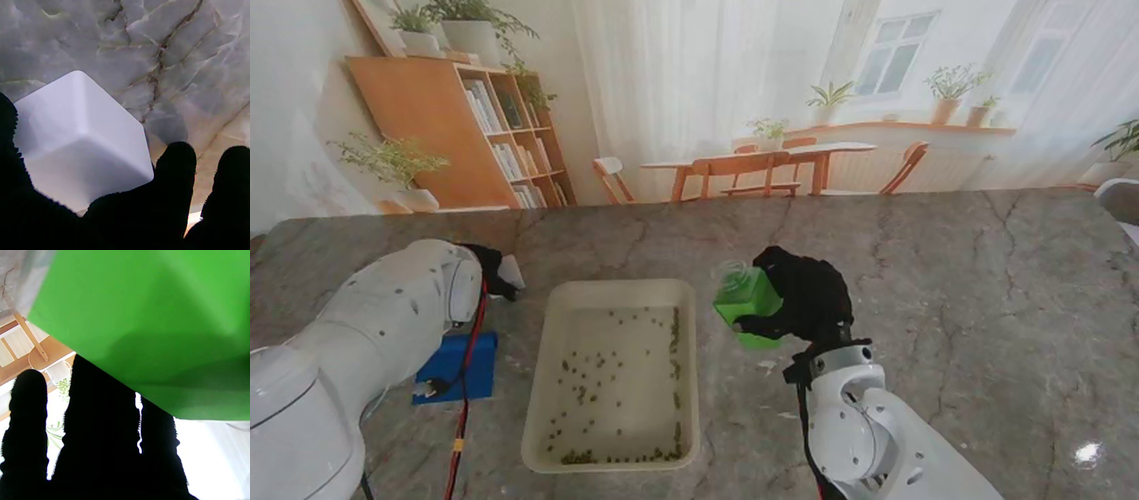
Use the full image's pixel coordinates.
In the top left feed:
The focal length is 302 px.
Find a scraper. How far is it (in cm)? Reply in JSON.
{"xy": [79, 139], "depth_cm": 10.5}
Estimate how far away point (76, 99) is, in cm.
11.2
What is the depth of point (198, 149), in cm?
19.3
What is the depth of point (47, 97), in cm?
11.9
